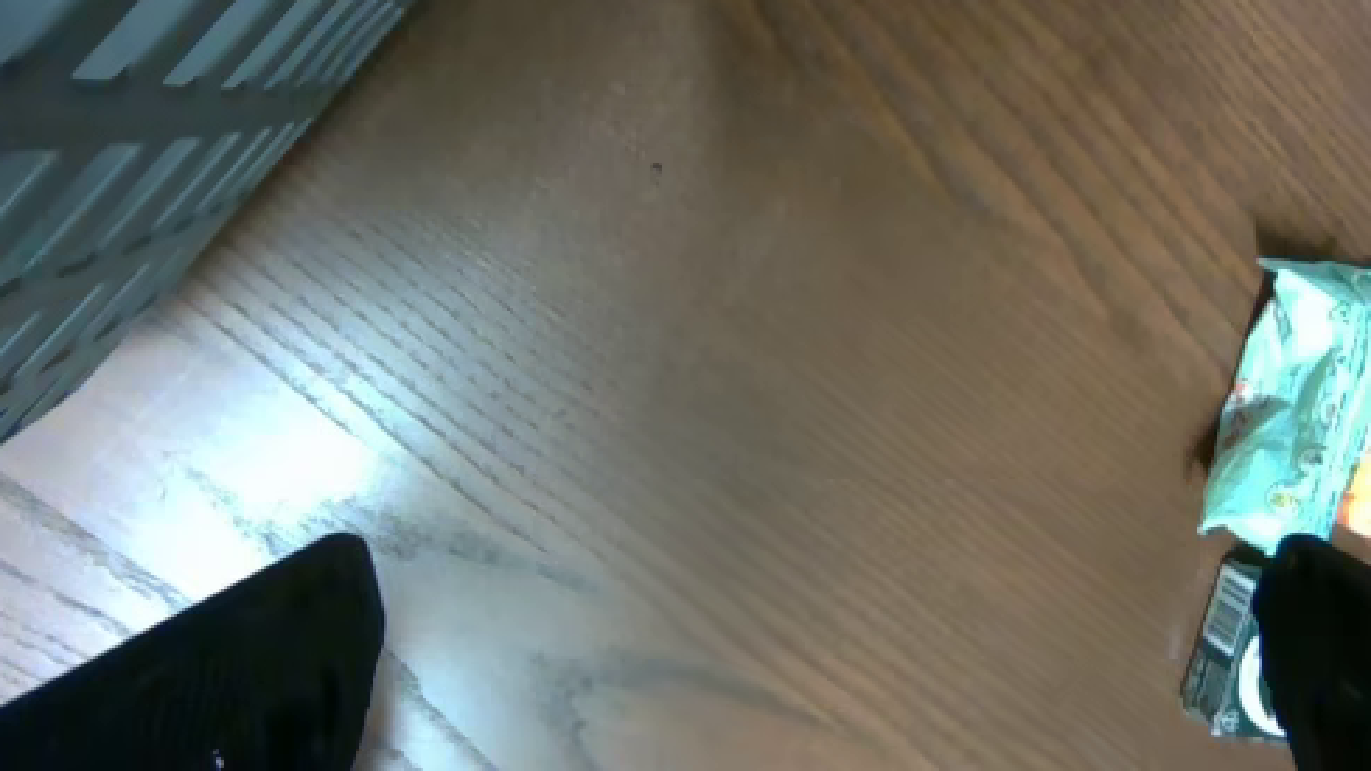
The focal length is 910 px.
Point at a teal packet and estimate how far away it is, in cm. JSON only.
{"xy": [1313, 374], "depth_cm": 33.1}
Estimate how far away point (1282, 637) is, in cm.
8.6
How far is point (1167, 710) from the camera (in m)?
0.370
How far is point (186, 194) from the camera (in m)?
0.185
